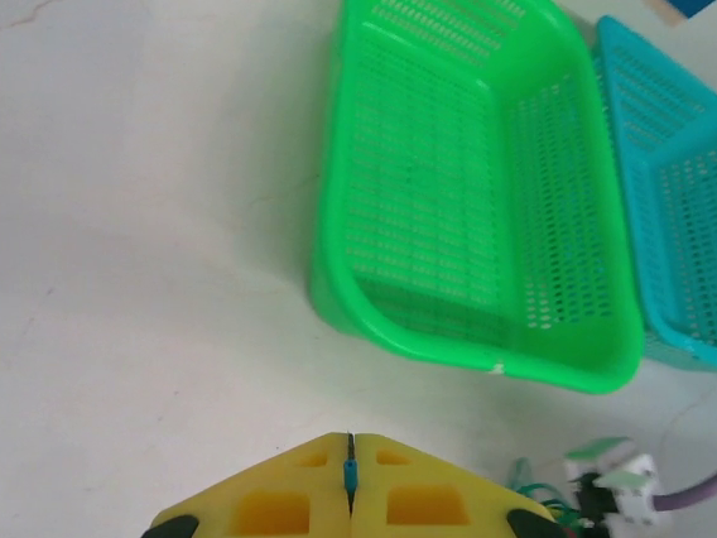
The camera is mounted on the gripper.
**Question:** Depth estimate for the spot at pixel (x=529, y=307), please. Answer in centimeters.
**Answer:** 42.1 centimeters

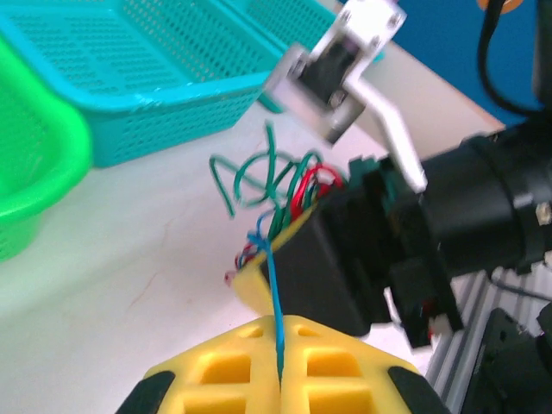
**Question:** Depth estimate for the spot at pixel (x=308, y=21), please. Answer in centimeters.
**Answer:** 63.4 centimeters

